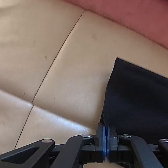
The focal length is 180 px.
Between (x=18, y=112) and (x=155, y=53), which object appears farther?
(x=155, y=53)

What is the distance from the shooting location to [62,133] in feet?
0.642

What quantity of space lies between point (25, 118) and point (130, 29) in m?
0.222

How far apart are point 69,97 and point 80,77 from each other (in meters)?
0.032

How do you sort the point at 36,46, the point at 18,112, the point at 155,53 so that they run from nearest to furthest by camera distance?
the point at 18,112, the point at 36,46, the point at 155,53

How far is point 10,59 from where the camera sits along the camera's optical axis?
0.722 feet

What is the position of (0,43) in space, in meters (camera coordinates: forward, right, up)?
(0.226, -0.116, 0.055)

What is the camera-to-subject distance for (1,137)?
0.178 meters

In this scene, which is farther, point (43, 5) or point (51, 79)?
point (43, 5)

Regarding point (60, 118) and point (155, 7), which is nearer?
point (60, 118)

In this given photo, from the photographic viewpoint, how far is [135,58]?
0.269 m

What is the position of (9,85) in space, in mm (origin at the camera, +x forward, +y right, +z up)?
(205, -90, -2)

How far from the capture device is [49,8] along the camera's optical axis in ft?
0.896

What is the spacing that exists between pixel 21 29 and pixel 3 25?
1.22 inches

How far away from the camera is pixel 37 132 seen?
19.0cm

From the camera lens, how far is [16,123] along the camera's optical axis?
0.189 m

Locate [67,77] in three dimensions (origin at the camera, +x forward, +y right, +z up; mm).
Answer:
(228, -20, 9)

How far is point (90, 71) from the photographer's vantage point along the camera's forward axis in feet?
0.785

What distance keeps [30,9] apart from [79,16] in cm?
8.2

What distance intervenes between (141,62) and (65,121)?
14.9 cm

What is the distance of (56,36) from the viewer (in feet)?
0.827

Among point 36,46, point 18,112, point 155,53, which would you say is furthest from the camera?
point 155,53

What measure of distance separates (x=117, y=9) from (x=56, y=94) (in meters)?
0.191
